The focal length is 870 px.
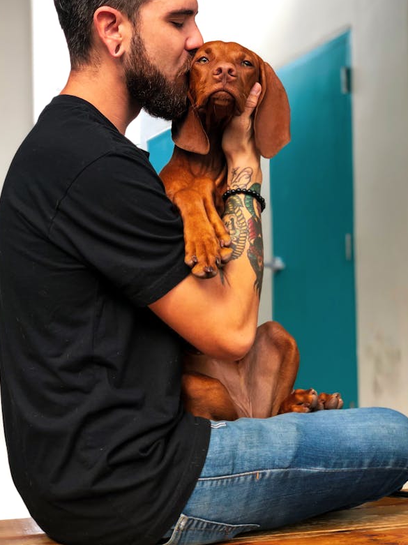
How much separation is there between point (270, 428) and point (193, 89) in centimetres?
75

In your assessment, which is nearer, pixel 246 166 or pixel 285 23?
pixel 246 166

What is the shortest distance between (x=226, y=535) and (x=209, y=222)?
60 cm

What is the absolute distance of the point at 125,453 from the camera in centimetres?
150

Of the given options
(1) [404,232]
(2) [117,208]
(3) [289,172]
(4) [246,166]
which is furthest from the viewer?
(3) [289,172]

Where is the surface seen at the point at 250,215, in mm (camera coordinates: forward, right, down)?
(1795, 97, -117)

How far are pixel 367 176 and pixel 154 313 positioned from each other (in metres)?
2.68

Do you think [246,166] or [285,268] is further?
[285,268]

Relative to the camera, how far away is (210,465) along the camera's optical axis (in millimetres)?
1550

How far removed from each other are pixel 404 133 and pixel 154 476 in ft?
8.60

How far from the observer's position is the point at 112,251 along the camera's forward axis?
1495 millimetres

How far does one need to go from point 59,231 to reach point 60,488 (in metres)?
0.45

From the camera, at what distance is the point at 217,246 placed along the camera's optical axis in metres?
1.63

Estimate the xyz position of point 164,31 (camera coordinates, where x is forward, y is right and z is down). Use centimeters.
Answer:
(171, -8, -48)

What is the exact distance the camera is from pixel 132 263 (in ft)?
4.91

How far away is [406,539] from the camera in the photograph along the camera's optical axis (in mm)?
1645

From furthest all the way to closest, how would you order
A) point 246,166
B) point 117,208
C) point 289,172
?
1. point 289,172
2. point 246,166
3. point 117,208

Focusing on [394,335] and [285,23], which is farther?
[285,23]

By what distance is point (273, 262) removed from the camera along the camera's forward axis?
4.98 meters

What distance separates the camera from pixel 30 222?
5.01ft

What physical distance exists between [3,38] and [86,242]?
2.02 metres

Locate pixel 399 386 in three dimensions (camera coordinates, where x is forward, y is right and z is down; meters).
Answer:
(3.84, 0.86, 0.50)

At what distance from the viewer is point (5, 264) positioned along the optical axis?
5.11ft
